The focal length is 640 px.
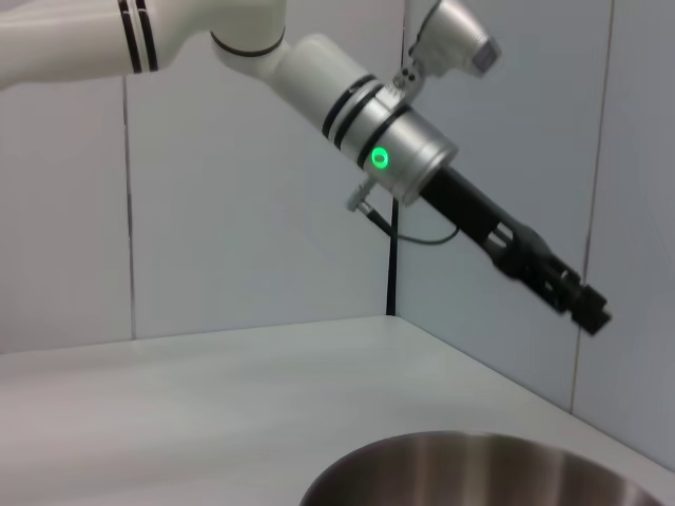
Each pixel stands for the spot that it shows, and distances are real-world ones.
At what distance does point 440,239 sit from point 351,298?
0.187 metres

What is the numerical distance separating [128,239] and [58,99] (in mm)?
194

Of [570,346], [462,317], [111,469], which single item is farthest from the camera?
[462,317]

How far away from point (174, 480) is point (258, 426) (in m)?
0.120

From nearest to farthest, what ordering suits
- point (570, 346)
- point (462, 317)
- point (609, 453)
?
point (609, 453)
point (570, 346)
point (462, 317)

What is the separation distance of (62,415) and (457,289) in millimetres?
514

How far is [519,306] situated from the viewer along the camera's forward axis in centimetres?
77.3

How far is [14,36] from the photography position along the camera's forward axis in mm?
400

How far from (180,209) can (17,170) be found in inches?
7.91

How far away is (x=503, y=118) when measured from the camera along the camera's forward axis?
771 mm

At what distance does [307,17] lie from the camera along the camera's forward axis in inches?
34.77

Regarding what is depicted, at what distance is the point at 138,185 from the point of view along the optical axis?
84.8 cm

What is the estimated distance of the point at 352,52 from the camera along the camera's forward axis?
92.2 centimetres

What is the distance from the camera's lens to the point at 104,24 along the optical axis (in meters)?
0.411

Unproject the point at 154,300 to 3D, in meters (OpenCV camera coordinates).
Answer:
(-0.264, 0.065, 0.892)

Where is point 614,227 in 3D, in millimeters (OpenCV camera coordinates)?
(267, -27, 638)

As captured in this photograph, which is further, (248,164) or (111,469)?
(248,164)

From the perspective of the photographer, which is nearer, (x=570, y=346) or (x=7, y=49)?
(x=7, y=49)

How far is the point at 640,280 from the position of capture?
614 mm

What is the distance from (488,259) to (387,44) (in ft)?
1.179

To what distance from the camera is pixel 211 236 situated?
0.903 m

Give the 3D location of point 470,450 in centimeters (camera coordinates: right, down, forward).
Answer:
(8.6, 13.4, 43.9)

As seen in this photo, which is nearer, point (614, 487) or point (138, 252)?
point (614, 487)
